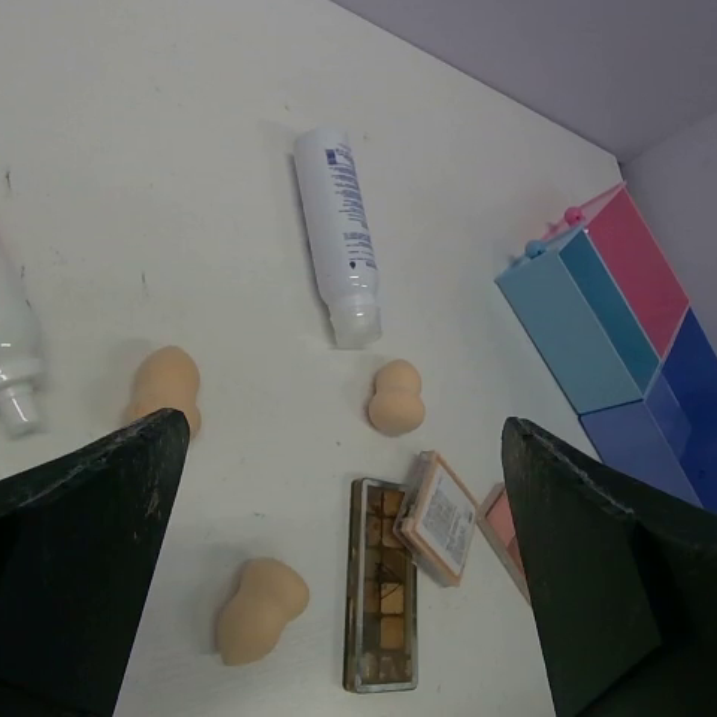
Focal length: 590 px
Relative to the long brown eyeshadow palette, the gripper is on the left.
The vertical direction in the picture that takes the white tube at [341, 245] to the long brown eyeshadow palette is down.
